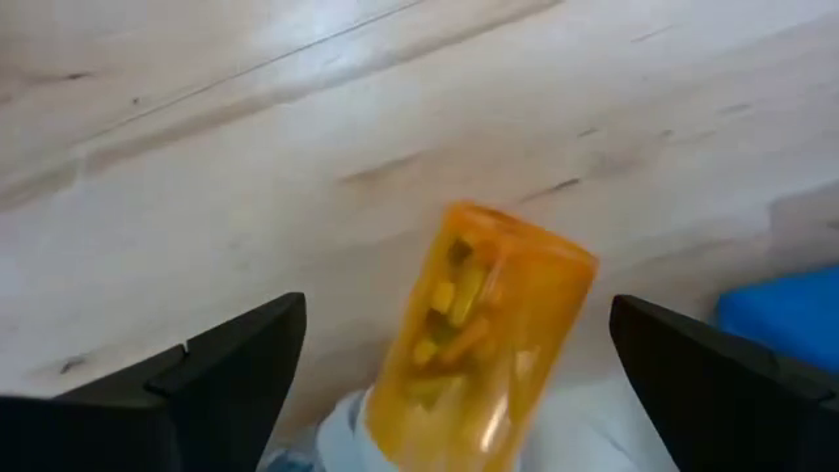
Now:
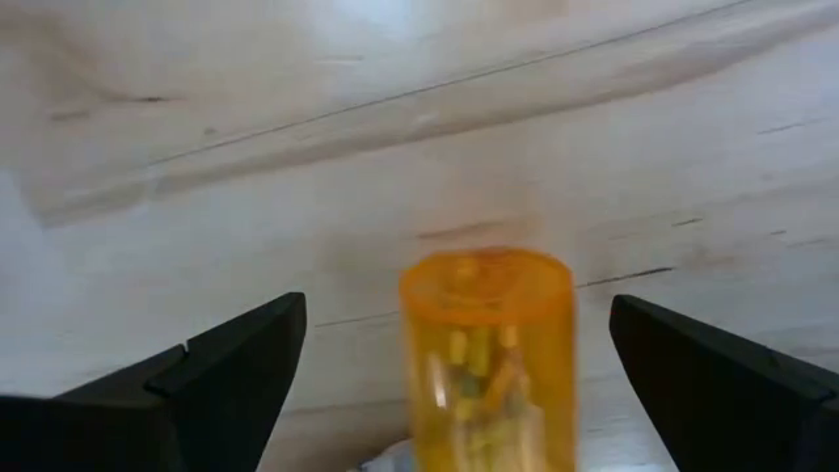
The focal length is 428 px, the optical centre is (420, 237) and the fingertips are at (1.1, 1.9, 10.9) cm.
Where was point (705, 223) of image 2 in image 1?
[602, 131]
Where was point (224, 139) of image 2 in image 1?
[151, 107]
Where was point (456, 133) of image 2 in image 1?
[367, 74]
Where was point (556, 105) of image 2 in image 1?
[449, 37]
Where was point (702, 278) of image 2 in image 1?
[609, 185]
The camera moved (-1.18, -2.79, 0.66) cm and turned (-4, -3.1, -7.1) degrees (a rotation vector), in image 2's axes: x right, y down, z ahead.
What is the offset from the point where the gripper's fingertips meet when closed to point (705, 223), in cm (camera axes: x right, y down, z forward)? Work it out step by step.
Same point in image 1: (602, 131)
Lens distortion: small
With the camera's turn undone = (602, 131) rotated by (4, 3.1, 7.1) degrees = (648, 122)
Shift in y = 122 − 223 = -101 px
Pixels from centre = 122 − 237 = -115 px
Depth = (focal length × move down − pixels from centre × move ahead) / shift = (428 × (-2.79) − (-115) × 0.66) / (-101) = (-1194.12 − (-75.9)) / (-101) = -1118.22 / (-101) = 11.1 cm
Right of the camera = (x − centre x) × depth / focal length = (705 − 420) × 11.1 / 428 = 7.4 cm
Down from the camera = (y − centre y) × depth / focal length = (223 − 237) × 11.1 / 428 = -0.4 cm
Offset = (right, down, depth) − fingertips = (7.4, -0.4, 11.1) − (1.1, 1.9, 10.9) = (6.3, -2.3, 0.2) cm
Would the fingertips close on that exact spot? no
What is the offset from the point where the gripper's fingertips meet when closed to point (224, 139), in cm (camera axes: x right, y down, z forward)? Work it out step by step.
Same point in image 1: (151, 107)
Lens distortion: small
With the camera's turn undone = (151, 107) rotated by (4, 3.1, 7.1) degrees = (195, 47)
Shift in y = 47 − 139 = -92 px
Pixels from centre = 47 − 237 = -190 px
Depth = (focal length × move down − pixels from centre × move ahead) / shift = (428 × (-2.79) − (-190) × 0.66) / (-92) = (-1194.12 − (-125.4)) / (-92) = -1068.72 / (-92) = 11.6 cm
Right of the camera = (x − centre x) × depth / focal length = (224 − 420) × 11.6 / 428 = -5.3 cm
Down from the camera = (y − centre y) × depth / focal length = (139 − 237) × 11.6 / 428 = -2.7 cm
Offset = (right, down, depth) − fingertips = (-5.3, -2.7, 11.6) − (1.1, 1.9, 10.9) = (-6.4, -4.6, 0.7) cm
Would the fingertips close on that exact spot? no
